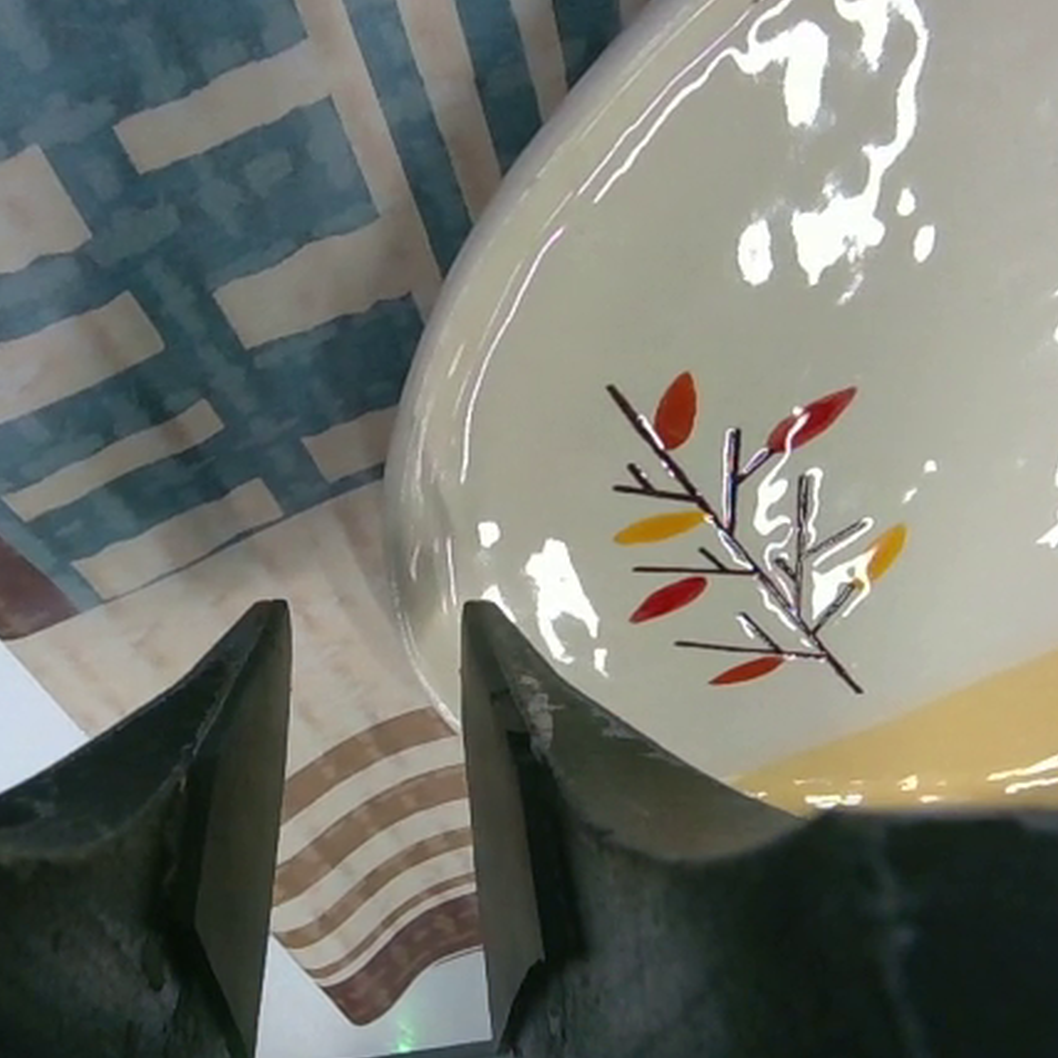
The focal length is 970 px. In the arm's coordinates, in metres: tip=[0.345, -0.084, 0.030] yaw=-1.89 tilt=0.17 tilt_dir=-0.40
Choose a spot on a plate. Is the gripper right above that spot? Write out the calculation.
Plate: at (781, 417)
Where the gripper would land: (370, 562)
Gap right in the picture ≈ 0.060 m
Gap up in the picture ≈ 0.029 m
Picture right, in the arm's axes = (cos(yaw), sin(yaw)) = (cos(-1.89), sin(-1.89)) = (-0.314, -0.949)
Picture up, in the arm's axes = (-sin(yaw), cos(yaw)) = (0.949, -0.314)
Move = gap right × picture right + gap up × picture up = 0.060 × (-0.314, -0.949) + 0.029 × (0.949, -0.314) = (0.009, -0.066) m
New position = tip + move = (0.345, -0.084) + (0.009, -0.066) = (0.354, -0.150) m
Distance to move = √(0.009² + (-0.066)²) = 0.067 m
Lined up (within 0.02 m)? 0.067 ≥ 0.02, so no
